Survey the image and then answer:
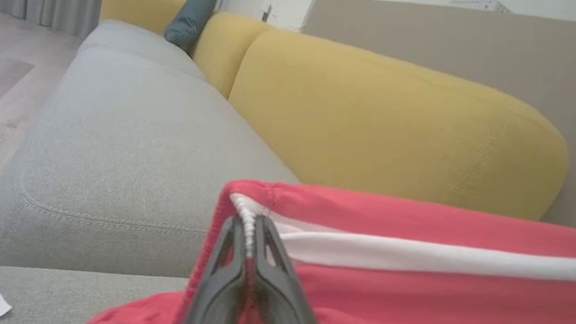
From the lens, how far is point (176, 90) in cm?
95.7

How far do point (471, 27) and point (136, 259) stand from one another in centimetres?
102.2

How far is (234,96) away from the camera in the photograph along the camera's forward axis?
139.5cm

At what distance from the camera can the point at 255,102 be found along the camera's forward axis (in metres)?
1.204

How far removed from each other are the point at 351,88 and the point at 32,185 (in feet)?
2.199

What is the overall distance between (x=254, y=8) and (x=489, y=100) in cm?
208.3

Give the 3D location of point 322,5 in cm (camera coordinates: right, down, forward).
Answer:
(15.6, -73.9, 162.6)

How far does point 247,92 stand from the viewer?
128.3 centimetres

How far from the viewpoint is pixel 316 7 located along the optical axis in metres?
1.672

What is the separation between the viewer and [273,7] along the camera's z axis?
2.078m

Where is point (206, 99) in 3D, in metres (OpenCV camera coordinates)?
(-0.266, -0.204, 1.047)

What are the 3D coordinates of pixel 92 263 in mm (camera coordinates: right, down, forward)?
(-232, 120, 342)

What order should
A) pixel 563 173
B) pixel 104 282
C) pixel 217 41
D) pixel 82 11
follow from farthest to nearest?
pixel 82 11 → pixel 217 41 → pixel 563 173 → pixel 104 282

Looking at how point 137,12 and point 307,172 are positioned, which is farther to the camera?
point 137,12

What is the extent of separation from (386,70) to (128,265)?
2.179ft

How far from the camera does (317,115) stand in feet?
2.828

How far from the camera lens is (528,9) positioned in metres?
1.120

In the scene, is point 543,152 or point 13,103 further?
point 13,103

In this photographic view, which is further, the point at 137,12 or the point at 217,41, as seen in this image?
the point at 137,12

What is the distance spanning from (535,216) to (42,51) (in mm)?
2668

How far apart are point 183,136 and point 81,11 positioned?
3.128m

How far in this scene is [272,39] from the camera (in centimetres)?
127.5

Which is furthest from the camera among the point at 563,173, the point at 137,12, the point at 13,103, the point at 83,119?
the point at 137,12
